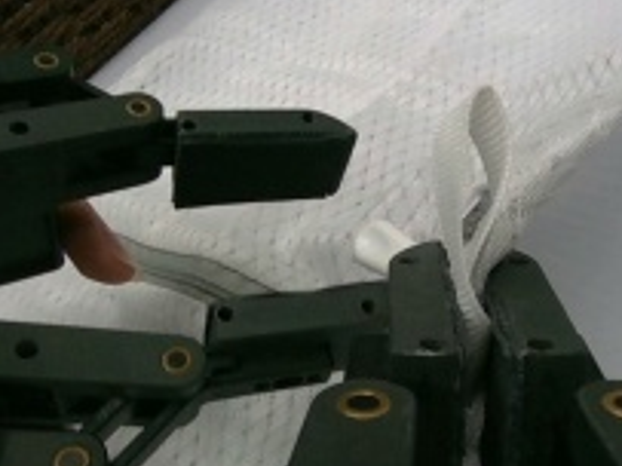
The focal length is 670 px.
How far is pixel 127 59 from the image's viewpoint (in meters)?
0.341

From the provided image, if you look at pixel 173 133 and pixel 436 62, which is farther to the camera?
pixel 436 62

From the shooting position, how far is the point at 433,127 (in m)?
0.241

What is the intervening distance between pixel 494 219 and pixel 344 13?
0.758ft

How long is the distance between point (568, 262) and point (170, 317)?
128 millimetres

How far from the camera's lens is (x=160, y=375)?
12.3cm

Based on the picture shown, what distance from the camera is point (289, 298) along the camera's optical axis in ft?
0.422

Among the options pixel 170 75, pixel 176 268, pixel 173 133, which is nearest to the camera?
pixel 173 133

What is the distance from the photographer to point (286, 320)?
12.1 centimetres

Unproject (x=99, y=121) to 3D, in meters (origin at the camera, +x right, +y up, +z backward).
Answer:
(-0.043, 0.023, -0.145)

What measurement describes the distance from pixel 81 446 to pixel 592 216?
153 mm

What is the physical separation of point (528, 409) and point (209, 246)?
166mm

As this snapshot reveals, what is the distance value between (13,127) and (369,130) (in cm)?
13.8

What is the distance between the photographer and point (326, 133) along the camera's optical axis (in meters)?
0.164

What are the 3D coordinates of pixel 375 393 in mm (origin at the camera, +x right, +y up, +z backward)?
(7, -17, -71)

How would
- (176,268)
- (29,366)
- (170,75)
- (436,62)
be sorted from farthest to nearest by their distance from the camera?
(170,75), (436,62), (176,268), (29,366)

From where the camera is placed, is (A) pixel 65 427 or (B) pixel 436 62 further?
(B) pixel 436 62

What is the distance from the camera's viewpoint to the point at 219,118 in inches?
6.42

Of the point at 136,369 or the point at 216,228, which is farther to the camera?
the point at 216,228

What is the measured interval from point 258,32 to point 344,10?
41 mm

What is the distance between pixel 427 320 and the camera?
8.2 centimetres

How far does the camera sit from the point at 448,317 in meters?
0.082

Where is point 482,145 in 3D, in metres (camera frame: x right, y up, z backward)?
(0.030, 0.015, -0.114)
